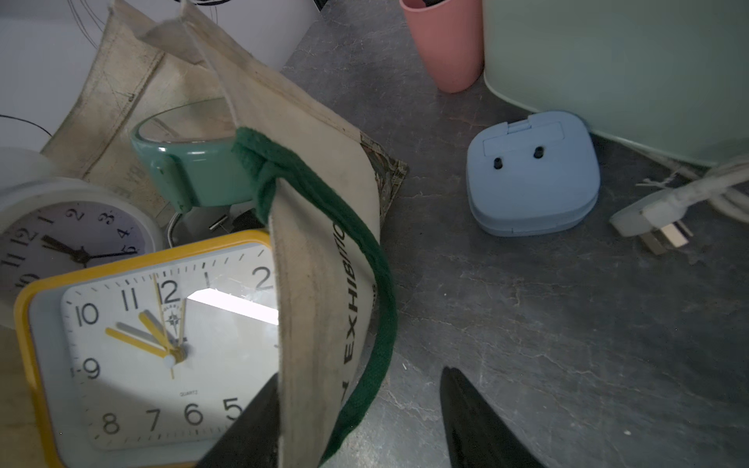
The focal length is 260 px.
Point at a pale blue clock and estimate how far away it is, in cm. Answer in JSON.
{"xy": [531, 173], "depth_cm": 20.7}
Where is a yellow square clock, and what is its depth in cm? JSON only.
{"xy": [153, 345], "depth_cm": 13.2}
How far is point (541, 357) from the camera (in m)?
0.198
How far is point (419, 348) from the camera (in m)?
0.239
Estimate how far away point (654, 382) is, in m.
0.168
